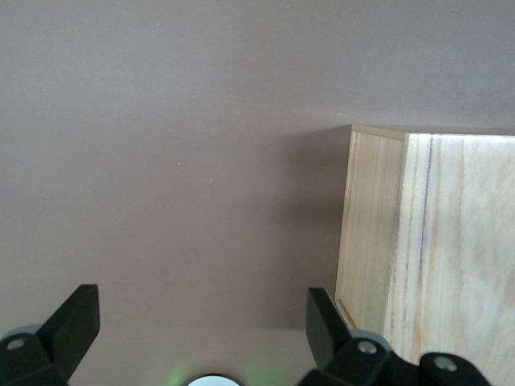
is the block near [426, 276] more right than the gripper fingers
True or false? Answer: True
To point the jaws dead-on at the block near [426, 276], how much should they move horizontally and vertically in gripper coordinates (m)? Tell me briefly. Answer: Move 0.272 m to the right and 0.095 m down.
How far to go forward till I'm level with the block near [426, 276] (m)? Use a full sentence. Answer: Projected onto the approach axis, the distance from the fingertips to the block near [426, 276] comes to 0.286 m.
